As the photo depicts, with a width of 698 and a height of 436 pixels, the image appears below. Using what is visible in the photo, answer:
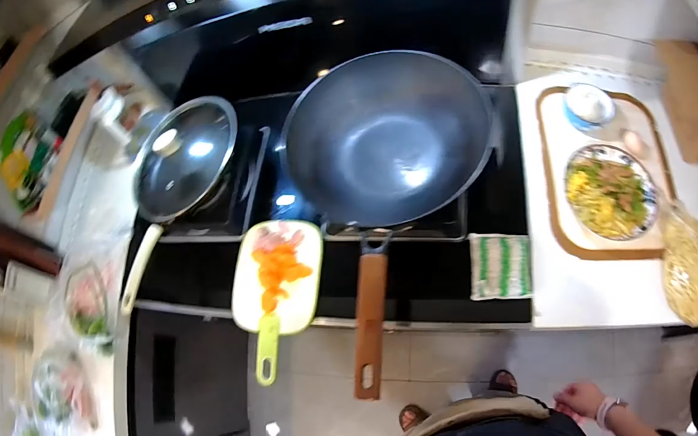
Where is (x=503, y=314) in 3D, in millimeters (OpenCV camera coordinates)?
(324, 204, 726)

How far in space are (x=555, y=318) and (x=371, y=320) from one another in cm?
31.7

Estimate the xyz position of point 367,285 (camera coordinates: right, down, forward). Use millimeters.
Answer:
(21, 82, 450)

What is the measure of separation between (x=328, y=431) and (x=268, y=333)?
0.947 metres

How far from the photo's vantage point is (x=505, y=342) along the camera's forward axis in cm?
117.9

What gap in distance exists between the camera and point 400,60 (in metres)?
0.571

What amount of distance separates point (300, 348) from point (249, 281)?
0.836 meters

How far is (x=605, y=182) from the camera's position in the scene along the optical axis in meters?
0.547

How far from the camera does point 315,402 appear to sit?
4.444 feet

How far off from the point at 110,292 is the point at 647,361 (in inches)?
69.10

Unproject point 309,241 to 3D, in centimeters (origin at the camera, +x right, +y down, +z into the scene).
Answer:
(-7.1, 4.0, 66.9)

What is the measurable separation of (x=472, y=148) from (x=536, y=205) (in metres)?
0.166

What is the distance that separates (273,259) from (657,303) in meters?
0.697

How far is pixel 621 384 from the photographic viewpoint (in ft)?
3.322

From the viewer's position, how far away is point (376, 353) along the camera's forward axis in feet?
1.369

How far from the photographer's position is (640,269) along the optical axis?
49.9cm

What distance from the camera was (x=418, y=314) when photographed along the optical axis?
725 mm

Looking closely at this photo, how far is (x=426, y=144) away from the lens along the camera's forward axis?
609 millimetres
